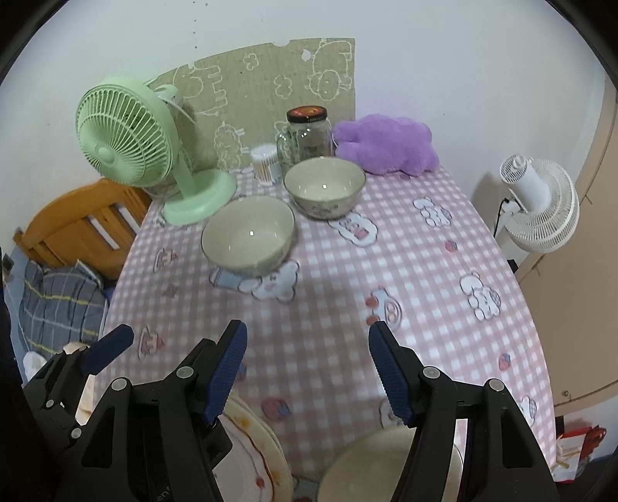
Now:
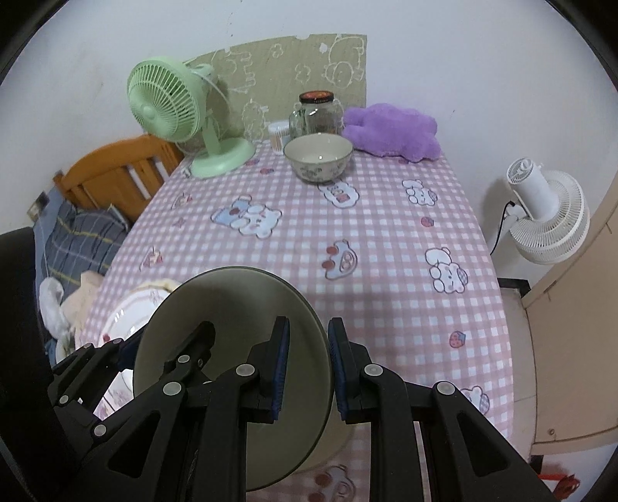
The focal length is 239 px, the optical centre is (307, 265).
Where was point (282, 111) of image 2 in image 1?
[261, 133]
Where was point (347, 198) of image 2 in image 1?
[365, 233]
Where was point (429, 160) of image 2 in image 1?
[429, 172]
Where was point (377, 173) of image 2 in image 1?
[384, 196]
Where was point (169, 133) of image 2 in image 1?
[134, 178]
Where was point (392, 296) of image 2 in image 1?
[444, 339]
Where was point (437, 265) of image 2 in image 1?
[472, 293]
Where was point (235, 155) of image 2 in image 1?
[215, 193]
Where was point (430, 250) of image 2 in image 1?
[463, 277]
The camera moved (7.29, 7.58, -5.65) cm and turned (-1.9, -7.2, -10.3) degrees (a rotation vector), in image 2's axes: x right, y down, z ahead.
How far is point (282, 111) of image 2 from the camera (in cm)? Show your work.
In image 1: (261, 133)
Lens distortion: too large to triangulate
Estimated depth ≈ 50.8 cm
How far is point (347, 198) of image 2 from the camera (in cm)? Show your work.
In image 1: (365, 233)
Lens distortion: small
Without the rotation = (365, 233) rotated by (1.9, 7.2, 10.3) degrees = (404, 238)
Disparity in x = 404 - 347 = 57 px
Pixels from centre = 404 - 307 = 97 px
Depth = (focal length * move right - pixels from centre * move ahead) / disparity = (239 * 7.29 - 97 * (-5.65)) / 57 = (1742.31 - (-548.05)) / 57 = 2290.36 / 57 = 40.2 cm
